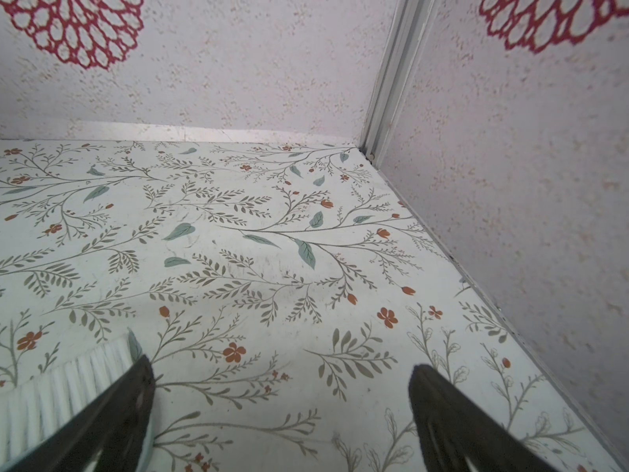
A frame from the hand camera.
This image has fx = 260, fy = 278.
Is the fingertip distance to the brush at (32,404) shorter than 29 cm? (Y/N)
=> Y.
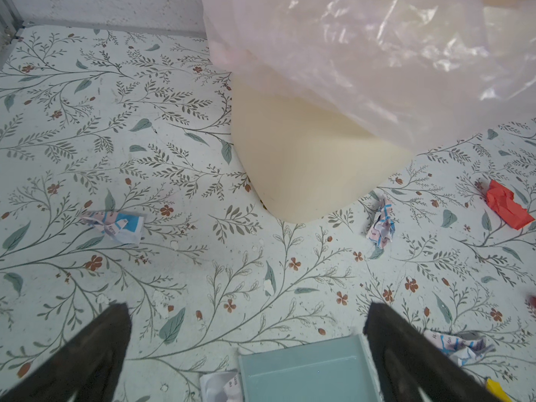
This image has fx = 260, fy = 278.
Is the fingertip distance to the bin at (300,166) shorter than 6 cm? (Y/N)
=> N.
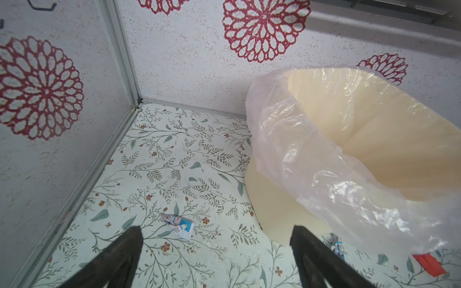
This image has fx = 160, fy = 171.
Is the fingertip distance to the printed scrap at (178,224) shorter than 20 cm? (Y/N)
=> N.
